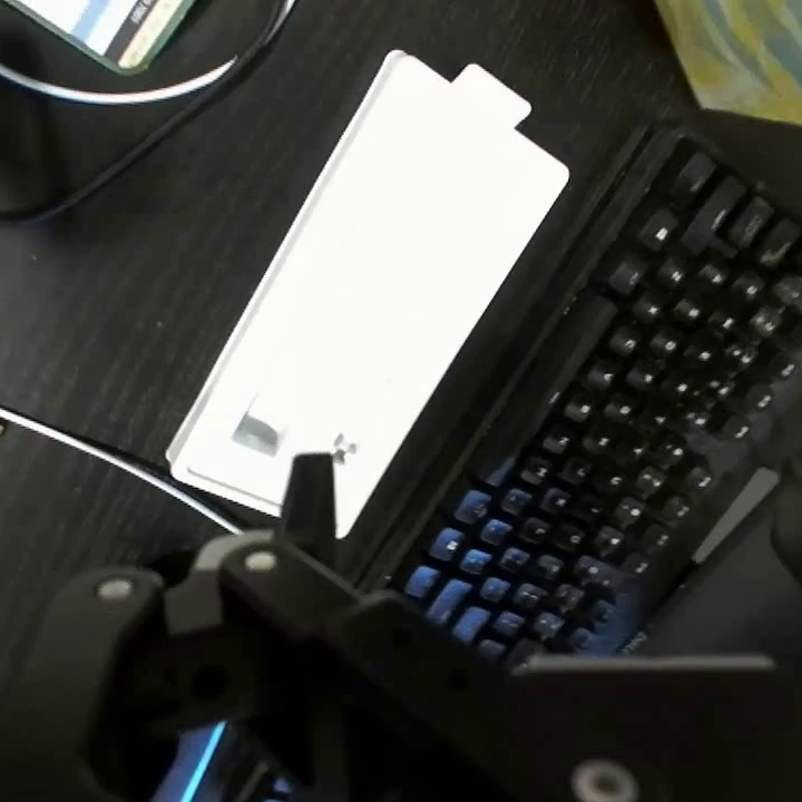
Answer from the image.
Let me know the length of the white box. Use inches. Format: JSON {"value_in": 8.9}
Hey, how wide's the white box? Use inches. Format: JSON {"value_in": 3.9}
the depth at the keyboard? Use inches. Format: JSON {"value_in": 15.5}
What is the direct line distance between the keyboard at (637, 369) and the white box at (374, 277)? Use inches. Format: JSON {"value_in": 5.3}
